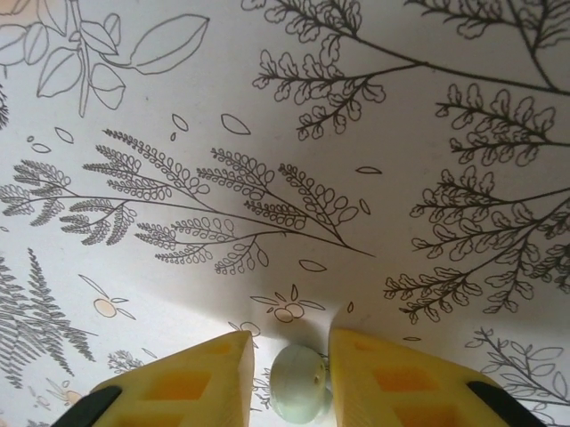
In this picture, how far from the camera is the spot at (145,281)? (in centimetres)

10.3 centimetres.

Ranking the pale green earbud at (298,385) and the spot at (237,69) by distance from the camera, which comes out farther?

The pale green earbud at (298,385).

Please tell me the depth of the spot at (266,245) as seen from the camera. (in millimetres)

85 millimetres.

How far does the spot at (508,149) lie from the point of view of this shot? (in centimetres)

6.1 centimetres.

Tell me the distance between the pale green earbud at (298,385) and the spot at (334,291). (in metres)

0.028 metres.

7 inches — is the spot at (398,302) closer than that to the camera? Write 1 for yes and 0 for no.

1

